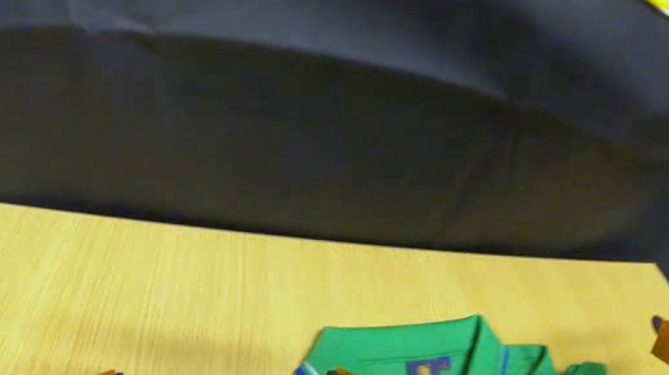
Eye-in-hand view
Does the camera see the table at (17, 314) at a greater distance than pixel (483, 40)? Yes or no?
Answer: No
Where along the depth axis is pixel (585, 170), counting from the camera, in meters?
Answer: The depth is 0.35 meters.
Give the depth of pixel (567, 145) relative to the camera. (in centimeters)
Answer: I'd estimate 33 centimeters.
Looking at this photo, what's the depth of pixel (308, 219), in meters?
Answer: I'd say 0.35 meters.
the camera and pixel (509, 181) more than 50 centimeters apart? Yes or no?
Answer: No
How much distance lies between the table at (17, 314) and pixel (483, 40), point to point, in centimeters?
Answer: Best guess: 38 centimeters.
